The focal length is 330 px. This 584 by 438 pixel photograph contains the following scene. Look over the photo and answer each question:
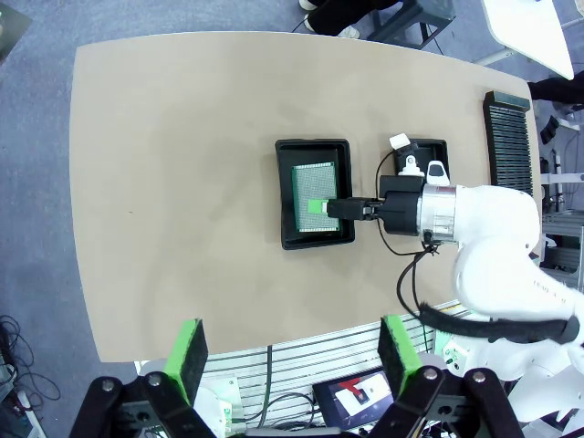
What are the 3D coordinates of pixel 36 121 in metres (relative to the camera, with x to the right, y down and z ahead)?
(-1.185, -0.470, 1.140)

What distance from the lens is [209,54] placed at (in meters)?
0.53

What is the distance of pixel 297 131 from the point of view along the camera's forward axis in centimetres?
58.6

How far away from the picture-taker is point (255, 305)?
1.929ft

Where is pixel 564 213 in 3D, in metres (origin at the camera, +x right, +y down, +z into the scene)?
(1.867, -0.062, 1.699)

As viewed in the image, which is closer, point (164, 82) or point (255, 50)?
point (164, 82)

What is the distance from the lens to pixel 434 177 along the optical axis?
0.46 meters

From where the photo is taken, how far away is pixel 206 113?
53.8cm

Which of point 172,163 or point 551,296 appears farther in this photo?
point 172,163

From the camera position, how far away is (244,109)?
0.56m

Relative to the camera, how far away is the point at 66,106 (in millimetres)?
1176

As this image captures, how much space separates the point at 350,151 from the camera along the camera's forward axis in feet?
2.02

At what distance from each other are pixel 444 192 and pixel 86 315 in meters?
1.54

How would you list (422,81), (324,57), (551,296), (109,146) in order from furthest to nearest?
(422,81)
(324,57)
(109,146)
(551,296)

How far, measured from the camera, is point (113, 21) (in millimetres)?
1177

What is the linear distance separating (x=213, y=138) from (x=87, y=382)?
152.4 centimetres

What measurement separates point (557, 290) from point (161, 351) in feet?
2.09

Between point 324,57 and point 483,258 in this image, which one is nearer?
point 483,258

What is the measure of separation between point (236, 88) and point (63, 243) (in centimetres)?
120.9

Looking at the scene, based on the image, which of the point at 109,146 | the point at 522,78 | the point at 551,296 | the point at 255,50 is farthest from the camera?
the point at 522,78

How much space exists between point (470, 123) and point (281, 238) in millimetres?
551

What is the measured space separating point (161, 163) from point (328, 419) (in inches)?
26.91

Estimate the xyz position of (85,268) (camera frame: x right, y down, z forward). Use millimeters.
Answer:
(-366, 81, 497)
